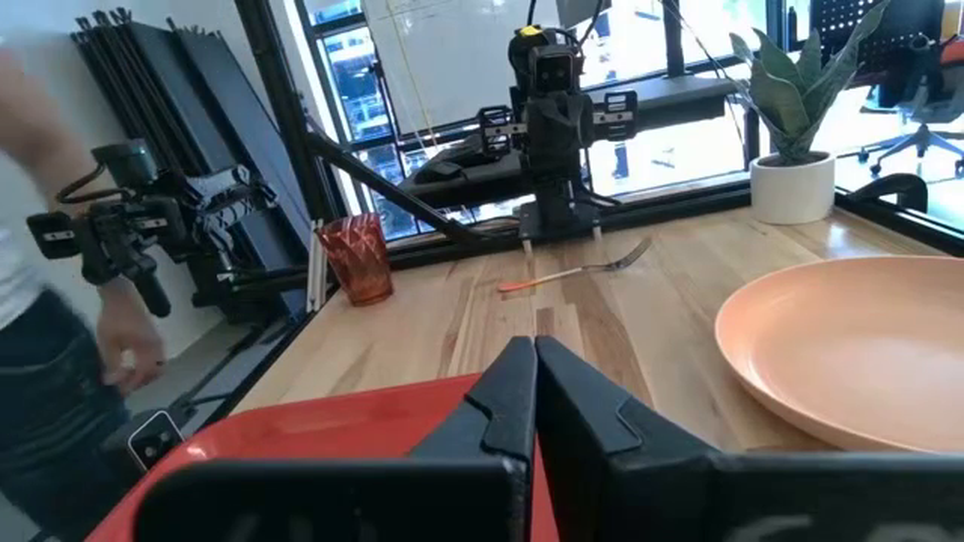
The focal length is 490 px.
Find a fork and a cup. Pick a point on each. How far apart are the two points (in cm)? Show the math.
Fork: pixel (509, 286), depth ≈ 64.0 cm
Cup: pixel (353, 240), depth ≈ 66.6 cm
Offset across the image ≈ 22.2 cm
Depth offset = 66.6 - 64.0 = 2.6 cm
Total distance = √(offset across the image² + depth offset²) = √(22.2² + 2.6²) = 22.4 cm
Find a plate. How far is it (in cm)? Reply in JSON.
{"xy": [841, 330], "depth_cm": 40.2}
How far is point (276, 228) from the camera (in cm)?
304.7
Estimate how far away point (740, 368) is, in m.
0.380
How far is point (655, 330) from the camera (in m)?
0.468
